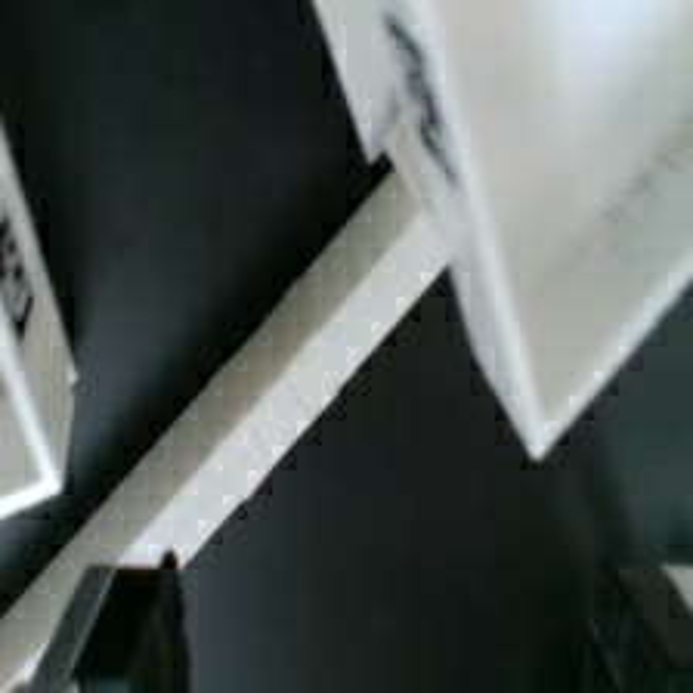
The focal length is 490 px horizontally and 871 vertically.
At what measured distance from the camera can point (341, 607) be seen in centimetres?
30.5

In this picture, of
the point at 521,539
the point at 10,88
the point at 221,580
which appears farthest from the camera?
the point at 521,539

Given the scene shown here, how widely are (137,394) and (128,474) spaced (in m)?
0.026

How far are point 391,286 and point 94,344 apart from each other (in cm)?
12.7

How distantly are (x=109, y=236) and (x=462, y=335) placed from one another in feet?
0.584

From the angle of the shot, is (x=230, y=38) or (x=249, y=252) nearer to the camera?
(x=230, y=38)

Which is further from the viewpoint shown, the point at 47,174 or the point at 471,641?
the point at 471,641

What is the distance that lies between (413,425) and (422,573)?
71mm

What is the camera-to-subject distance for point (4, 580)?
0.224m

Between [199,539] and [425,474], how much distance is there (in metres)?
0.137

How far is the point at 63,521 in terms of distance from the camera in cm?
22.6

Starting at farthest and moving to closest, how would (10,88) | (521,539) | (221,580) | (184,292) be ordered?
(521,539), (221,580), (184,292), (10,88)

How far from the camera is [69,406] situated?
0.685 ft

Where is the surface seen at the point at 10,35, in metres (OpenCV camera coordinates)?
(-0.118, -0.059, 0.168)

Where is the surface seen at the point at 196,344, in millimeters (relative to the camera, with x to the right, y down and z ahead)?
(-71, 1, 224)

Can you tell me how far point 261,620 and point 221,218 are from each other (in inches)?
5.61

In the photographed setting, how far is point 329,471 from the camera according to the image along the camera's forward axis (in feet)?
0.887

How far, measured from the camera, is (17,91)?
0.174 metres

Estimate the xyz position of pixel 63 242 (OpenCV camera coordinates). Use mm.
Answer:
(-113, -22, 193)

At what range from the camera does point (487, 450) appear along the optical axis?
306mm

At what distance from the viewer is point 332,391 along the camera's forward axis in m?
0.217

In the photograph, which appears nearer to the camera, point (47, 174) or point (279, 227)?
point (47, 174)

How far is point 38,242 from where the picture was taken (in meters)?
0.190
